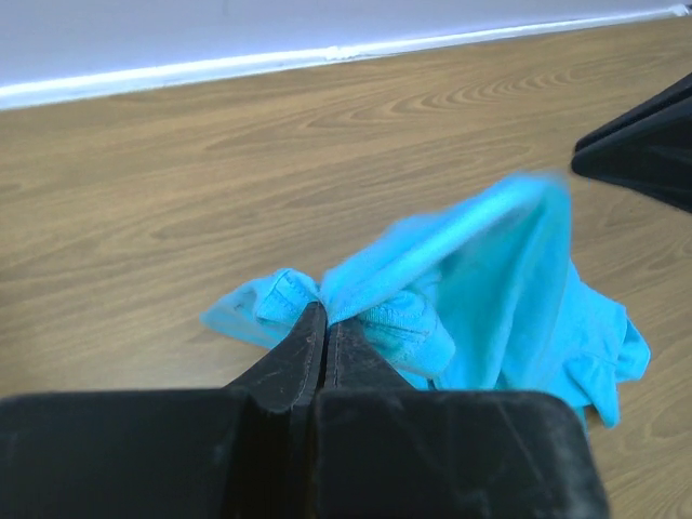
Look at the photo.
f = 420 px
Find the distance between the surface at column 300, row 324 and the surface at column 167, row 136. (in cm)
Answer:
32.1 centimetres
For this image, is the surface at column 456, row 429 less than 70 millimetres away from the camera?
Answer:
yes
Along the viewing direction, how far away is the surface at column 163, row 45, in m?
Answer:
0.368 metres
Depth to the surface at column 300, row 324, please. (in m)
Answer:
0.120 metres
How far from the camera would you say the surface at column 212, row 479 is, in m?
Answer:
0.032 metres
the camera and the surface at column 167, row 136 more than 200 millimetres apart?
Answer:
yes
